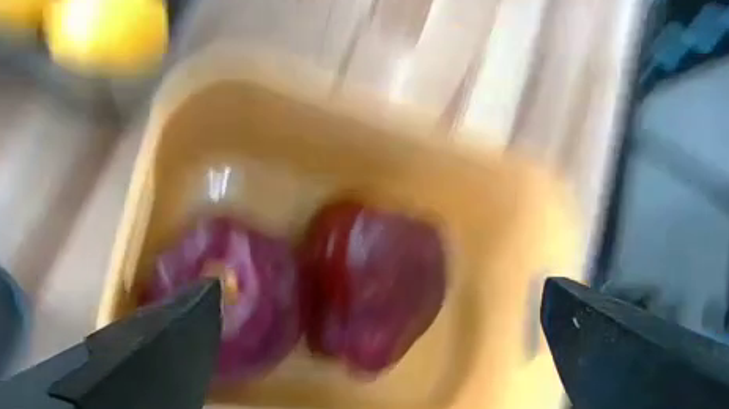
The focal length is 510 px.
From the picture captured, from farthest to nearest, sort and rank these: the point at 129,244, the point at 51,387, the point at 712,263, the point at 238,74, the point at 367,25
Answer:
the point at 712,263 → the point at 367,25 → the point at 238,74 → the point at 129,244 → the point at 51,387

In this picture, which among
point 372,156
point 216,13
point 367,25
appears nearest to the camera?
point 372,156

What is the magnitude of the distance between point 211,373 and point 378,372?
0.151m

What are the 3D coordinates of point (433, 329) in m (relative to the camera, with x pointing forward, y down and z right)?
(0.308, 0.075, 0.041)

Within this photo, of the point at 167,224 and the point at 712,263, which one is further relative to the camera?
the point at 712,263

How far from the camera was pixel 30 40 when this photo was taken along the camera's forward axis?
22.1 centimetres

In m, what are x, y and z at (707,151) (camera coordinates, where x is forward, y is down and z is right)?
(1.794, -0.180, 1.175)

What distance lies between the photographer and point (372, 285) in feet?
0.734

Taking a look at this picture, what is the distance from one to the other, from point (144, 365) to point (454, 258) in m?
0.260

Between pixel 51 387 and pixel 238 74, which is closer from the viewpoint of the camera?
pixel 51 387

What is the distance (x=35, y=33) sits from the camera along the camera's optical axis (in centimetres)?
22.1

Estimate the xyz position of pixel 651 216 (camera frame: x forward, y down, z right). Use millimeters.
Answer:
(419, 10, 230)

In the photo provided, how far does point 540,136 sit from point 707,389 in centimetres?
33.5

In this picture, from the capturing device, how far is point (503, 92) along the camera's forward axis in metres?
0.374

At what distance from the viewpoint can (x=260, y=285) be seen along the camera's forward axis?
19.1 cm

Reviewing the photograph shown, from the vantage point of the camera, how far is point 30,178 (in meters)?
0.233

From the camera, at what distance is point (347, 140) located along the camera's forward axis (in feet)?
0.819

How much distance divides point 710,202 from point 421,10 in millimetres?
1785

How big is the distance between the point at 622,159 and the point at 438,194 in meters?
0.206

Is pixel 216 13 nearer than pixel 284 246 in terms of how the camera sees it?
No

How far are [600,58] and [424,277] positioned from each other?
291 mm

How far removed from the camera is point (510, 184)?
0.869 feet

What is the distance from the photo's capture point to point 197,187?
26.4cm
